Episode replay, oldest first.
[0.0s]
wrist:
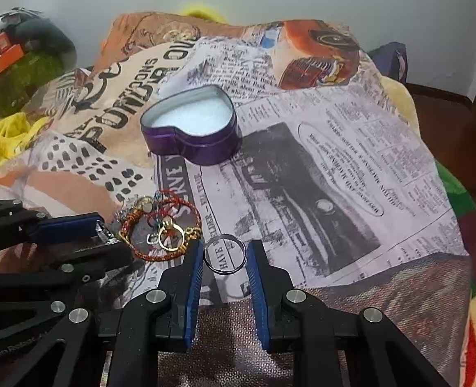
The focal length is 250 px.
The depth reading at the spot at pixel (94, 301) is 13.4 centimetres.
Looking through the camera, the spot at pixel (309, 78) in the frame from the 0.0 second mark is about 33.9 centimetres away.
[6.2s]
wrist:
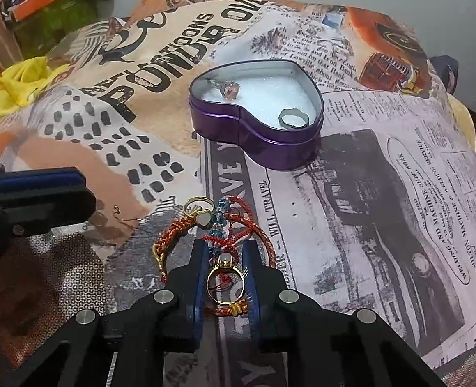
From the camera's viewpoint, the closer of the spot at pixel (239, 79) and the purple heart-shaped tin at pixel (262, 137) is the purple heart-shaped tin at pixel (262, 137).
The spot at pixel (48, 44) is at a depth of 100.0 centimetres.
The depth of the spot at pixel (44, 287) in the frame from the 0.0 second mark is 8.8 centimetres.
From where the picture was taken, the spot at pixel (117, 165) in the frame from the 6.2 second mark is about 14.8 centimetres away.
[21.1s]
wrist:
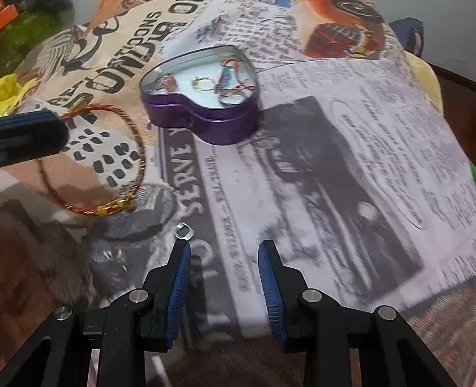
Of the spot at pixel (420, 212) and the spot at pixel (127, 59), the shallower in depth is the spot at pixel (420, 212).
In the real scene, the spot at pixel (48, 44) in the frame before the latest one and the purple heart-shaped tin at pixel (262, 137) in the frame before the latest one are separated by 165.0 centimetres, point to point.
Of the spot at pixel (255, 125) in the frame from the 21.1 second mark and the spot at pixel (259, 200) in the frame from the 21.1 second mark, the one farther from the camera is the spot at pixel (255, 125) in the frame from the 21.1 second mark.
